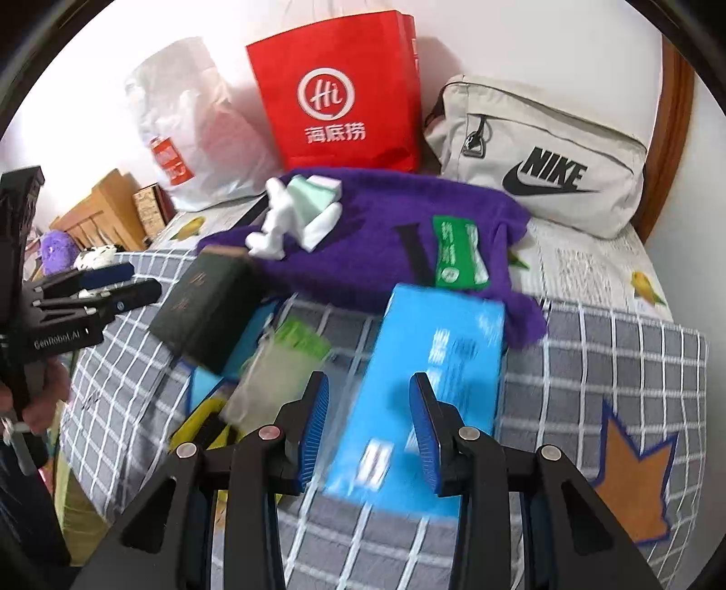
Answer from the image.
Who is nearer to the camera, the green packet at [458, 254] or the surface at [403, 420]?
surface at [403, 420]

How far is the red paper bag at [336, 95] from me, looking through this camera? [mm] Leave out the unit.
304

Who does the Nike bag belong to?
I can't tell from the photo who owns it.

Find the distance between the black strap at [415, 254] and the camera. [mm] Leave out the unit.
304

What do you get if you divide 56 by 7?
56 divided by 7 is 8.

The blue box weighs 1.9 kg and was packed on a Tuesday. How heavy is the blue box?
The blue box weighs 1.9 kg.

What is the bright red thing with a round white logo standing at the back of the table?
A paper shopping bag

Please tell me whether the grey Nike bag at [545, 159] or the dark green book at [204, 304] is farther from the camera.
grey Nike bag

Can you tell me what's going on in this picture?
A robot gripper hovers over a cluttered table with a checked cloth, where bags, a purple cloth, a blue box and various small packets are laid out.

